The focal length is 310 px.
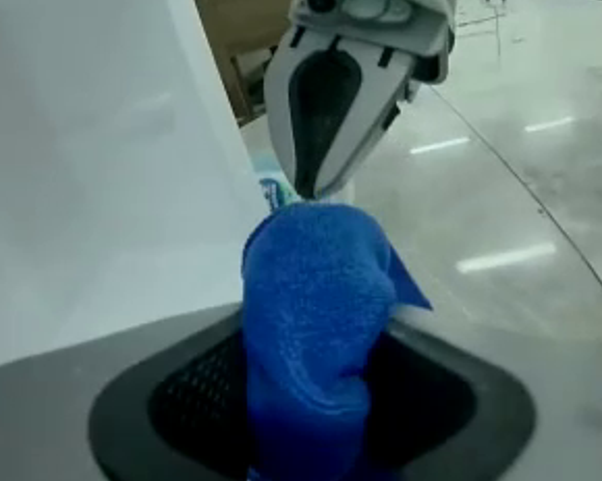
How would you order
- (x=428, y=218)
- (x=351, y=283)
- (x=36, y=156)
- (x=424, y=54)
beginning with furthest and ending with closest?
1. (x=428, y=218)
2. (x=36, y=156)
3. (x=424, y=54)
4. (x=351, y=283)

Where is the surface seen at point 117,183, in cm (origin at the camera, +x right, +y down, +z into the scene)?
(-15.9, -4.2, 24.7)

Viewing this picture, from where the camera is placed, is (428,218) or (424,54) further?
(428,218)

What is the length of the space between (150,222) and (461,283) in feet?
0.952

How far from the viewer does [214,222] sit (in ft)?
0.872

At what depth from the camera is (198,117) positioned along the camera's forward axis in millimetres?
210

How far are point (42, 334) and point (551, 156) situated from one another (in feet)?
2.049

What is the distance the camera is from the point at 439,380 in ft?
0.253

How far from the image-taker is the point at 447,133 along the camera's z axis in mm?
503

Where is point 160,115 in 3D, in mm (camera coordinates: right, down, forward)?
(-107, -90, 210)

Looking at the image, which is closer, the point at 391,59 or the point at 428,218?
the point at 391,59

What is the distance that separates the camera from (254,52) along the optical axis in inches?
28.34

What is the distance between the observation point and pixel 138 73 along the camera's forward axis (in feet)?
0.629

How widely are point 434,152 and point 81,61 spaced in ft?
1.590

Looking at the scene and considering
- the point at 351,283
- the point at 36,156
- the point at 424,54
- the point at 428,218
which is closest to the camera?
the point at 351,283

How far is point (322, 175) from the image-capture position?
177 millimetres

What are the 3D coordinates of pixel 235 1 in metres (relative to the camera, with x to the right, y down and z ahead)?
(-0.171, -0.593, 0.624)

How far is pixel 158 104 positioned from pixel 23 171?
0.136m

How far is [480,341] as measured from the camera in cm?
8.0

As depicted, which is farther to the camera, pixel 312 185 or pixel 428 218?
pixel 428 218

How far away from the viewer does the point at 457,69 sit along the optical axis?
0.793 m

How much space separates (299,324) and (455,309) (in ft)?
0.751

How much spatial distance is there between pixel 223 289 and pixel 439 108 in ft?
1.919
